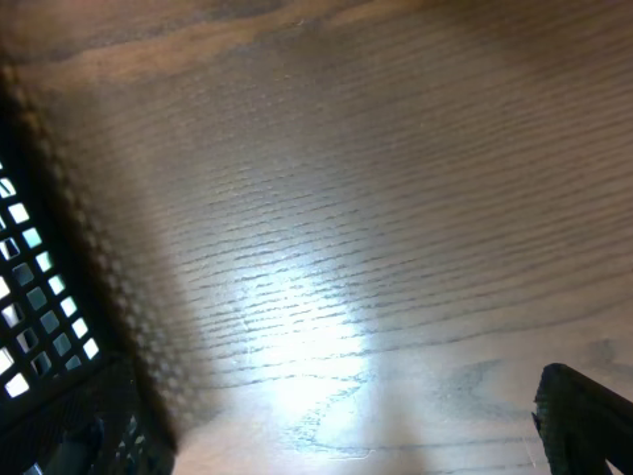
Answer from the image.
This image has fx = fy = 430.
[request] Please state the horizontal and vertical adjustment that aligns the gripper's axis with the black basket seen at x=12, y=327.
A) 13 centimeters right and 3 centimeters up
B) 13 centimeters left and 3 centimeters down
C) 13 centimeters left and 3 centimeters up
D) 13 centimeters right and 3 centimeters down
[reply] B) 13 centimeters left and 3 centimeters down
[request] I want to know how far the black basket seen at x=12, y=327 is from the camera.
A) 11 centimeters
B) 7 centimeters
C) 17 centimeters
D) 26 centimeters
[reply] C) 17 centimeters
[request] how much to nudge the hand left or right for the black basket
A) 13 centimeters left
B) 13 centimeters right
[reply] A) 13 centimeters left
